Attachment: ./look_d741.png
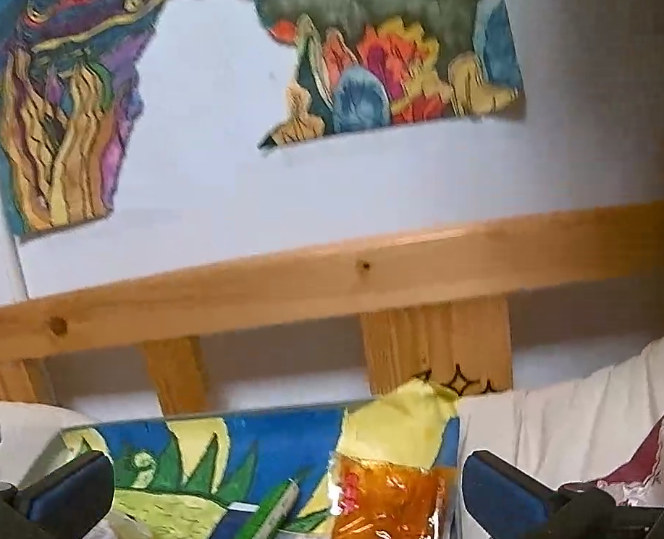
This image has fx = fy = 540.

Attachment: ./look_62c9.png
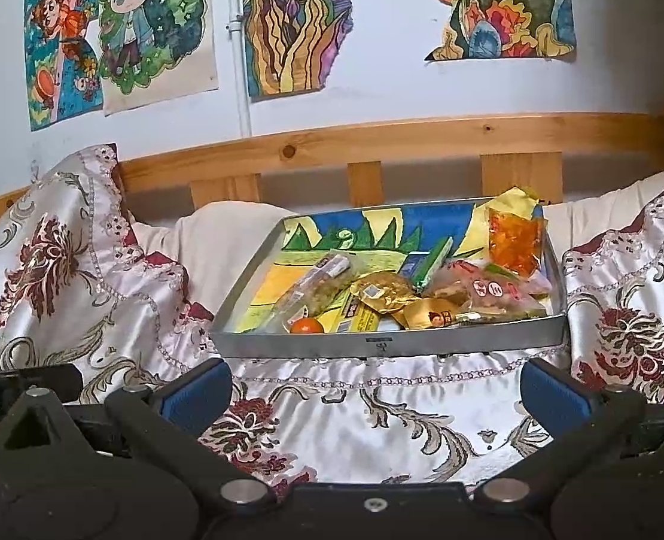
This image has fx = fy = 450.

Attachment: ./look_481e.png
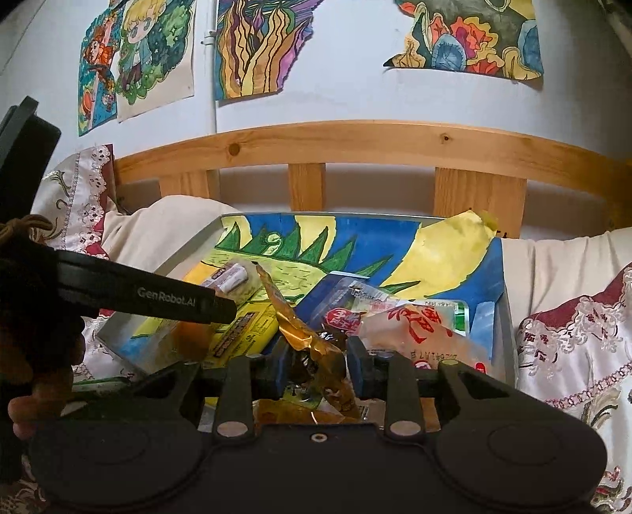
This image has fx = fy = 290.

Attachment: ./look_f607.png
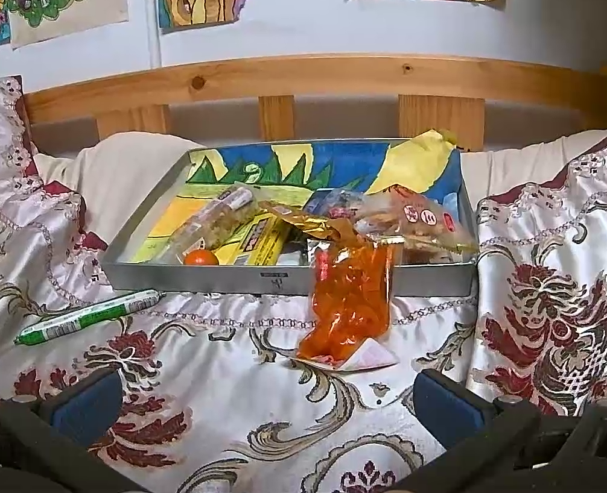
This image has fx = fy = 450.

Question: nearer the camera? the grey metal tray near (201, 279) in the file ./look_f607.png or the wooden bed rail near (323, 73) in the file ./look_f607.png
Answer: The grey metal tray

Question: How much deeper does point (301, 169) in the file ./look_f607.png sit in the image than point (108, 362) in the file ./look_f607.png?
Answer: 24.7 centimeters

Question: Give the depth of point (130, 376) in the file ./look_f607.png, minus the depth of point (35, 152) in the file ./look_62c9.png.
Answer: -51.6 centimeters

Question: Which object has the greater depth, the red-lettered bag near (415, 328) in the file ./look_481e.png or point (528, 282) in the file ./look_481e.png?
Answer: Point (528, 282) in the file ./look_481e.png

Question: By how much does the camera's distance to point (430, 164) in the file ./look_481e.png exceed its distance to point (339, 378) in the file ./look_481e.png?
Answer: 18.0 centimeters

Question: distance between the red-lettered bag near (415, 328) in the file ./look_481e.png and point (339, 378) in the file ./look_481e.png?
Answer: 4.9 centimeters

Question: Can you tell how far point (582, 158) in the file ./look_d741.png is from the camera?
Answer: 44.0 centimeters

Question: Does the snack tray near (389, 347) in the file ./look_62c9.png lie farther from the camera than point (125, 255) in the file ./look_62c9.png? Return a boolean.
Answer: False

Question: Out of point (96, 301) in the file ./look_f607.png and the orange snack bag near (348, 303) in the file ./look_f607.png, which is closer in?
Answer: The orange snack bag near (348, 303) in the file ./look_f607.png

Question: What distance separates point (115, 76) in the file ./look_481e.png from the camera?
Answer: 46.0 centimeters

